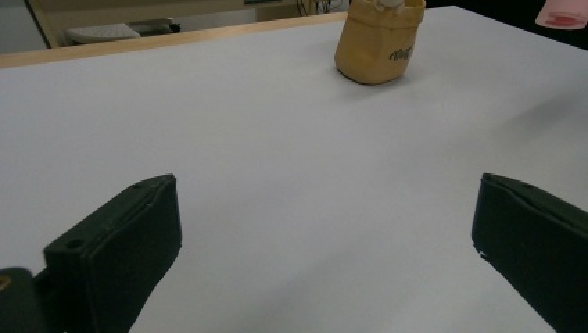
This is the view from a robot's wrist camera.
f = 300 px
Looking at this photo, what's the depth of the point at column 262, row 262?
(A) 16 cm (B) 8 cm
A
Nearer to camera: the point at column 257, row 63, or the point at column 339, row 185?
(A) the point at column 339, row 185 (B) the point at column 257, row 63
A
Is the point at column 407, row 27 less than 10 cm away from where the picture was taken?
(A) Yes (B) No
B
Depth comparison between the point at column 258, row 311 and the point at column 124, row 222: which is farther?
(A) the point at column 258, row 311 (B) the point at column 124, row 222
A
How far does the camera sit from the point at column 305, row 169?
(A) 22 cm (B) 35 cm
A
